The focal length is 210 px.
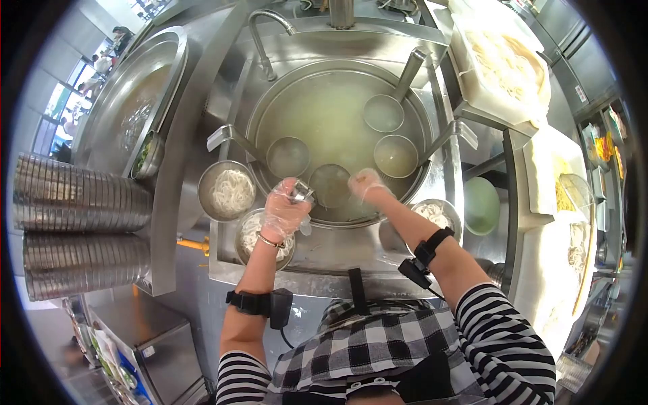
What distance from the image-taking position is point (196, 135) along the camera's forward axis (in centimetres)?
67.0

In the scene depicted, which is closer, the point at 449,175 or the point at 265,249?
the point at 265,249

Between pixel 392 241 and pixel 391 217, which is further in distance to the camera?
pixel 392 241

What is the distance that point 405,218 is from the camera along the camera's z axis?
0.36m

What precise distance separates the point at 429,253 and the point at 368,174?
22.0 centimetres

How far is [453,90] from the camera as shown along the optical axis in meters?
0.52

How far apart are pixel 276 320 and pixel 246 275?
0.09m

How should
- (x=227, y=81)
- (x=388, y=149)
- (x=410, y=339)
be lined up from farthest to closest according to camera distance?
(x=227, y=81)
(x=388, y=149)
(x=410, y=339)

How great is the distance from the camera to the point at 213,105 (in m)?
0.81

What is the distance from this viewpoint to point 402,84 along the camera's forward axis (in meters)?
0.47

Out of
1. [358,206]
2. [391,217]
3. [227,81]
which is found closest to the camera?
[391,217]

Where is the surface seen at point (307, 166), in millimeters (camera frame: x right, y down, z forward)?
(-46, -105, 591)

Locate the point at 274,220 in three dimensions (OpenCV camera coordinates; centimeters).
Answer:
(-7.7, 2.6, 31.7)

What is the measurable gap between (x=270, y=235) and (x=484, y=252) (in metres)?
1.33

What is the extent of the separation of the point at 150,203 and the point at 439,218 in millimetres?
802

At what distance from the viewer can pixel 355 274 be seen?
0.48m

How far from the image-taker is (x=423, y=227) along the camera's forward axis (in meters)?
0.32

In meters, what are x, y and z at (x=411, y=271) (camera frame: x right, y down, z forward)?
(0.157, 0.123, 0.336)

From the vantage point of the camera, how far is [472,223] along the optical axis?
109.3 centimetres

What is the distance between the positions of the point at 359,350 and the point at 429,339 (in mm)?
86

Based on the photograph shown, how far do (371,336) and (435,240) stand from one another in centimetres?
17.8

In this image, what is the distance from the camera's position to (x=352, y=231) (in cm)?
51.9

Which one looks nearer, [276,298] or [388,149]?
[276,298]
